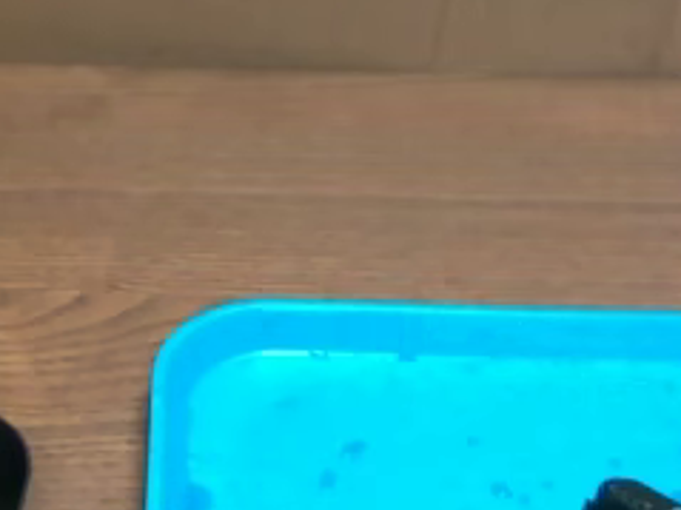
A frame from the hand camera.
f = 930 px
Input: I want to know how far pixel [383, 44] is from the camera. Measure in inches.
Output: around 24.4 inches
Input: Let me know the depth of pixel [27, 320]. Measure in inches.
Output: around 14.7 inches
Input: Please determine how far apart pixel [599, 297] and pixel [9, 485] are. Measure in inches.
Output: around 10.8 inches
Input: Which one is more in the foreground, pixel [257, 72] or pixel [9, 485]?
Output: pixel [9, 485]
